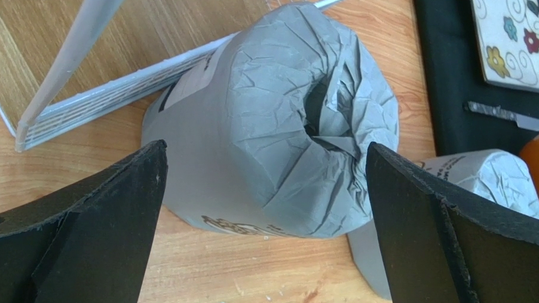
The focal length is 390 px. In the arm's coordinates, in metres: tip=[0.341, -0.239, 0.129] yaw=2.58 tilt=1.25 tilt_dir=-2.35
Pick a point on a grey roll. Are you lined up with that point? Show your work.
Grey roll: pixel (275, 137)
Where the gripper would land if lowered straight down: (260, 155)
Offset right in the image: about 0.005 m
Offset up in the image: about 0.007 m
Image right, in the arm's axes = (cos(yaw), sin(yaw)) = (cos(2.58), sin(2.58)) = (-0.846, 0.533)
Image up, in the arm's axes = (-sin(yaw), cos(yaw)) = (-0.533, -0.846)
Move = offset right * image right + offset up * image up = 0.005 * (-0.846, 0.533) + 0.007 * (-0.533, -0.846) = (-0.008, -0.003) m
Goal = tip + move = (0.341, -0.239) + (-0.008, -0.003) = (0.333, -0.242) m
Length of the move = sqrt((-0.008)^2 + (-0.003)^2) = 0.009 m
Lined up (within 0.02 m)? 0.009 < 0.02, so yes
